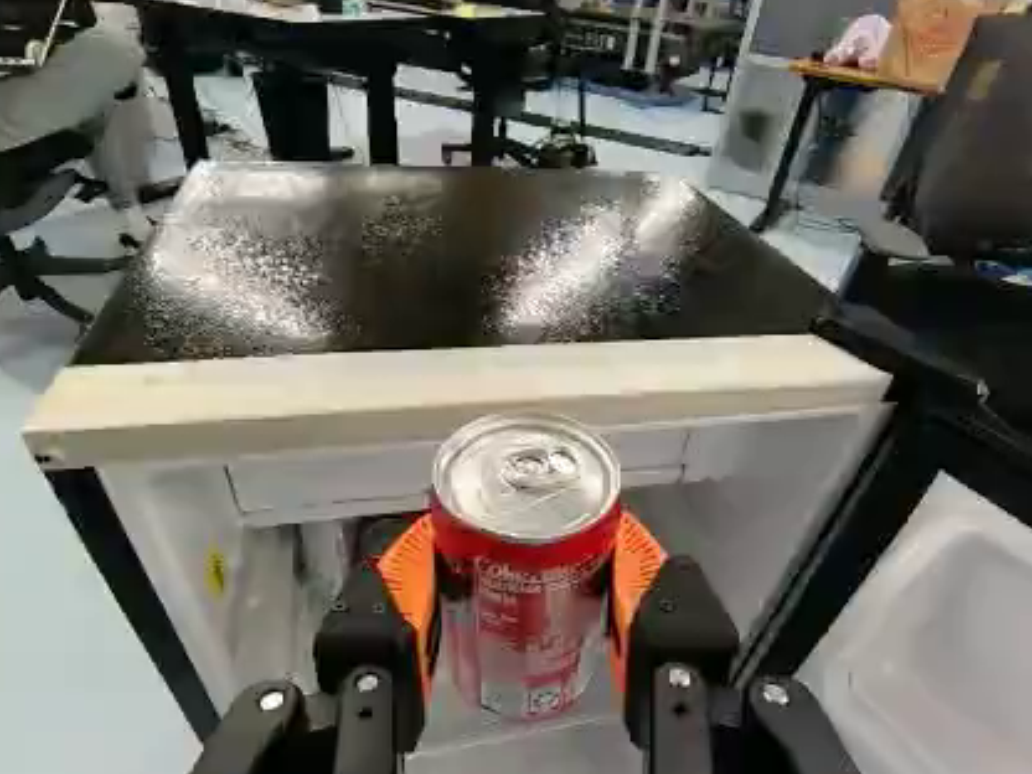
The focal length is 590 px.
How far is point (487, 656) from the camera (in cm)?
19.6
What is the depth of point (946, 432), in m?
0.32
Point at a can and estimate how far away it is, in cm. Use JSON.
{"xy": [527, 613], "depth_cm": 18.1}
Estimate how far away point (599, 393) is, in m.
0.30
